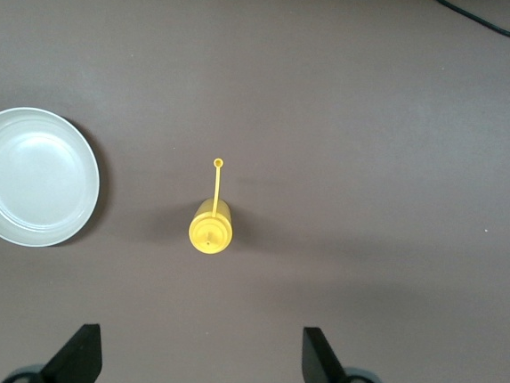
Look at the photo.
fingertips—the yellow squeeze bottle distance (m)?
0.208 metres.

